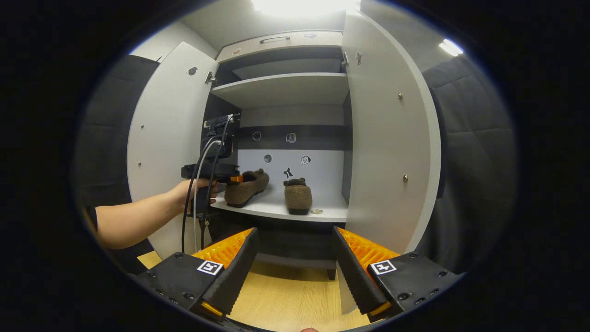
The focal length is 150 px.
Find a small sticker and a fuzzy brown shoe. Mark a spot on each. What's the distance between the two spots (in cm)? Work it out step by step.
Small sticker: at (384, 266), depth ≈ 5.9 cm
Fuzzy brown shoe: at (297, 192), depth ≈ 38.5 cm
Offset across the image ≈ 4.8 cm
Depth offset = 38.5 - 5.9 = 32.6 cm
Straight-line distance = √(offset across the image² + depth offset²) = √(4.8² + 32.6²) = 33.0 cm
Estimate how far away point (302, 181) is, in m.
0.48
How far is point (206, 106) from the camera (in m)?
0.42
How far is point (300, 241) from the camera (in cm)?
50.6
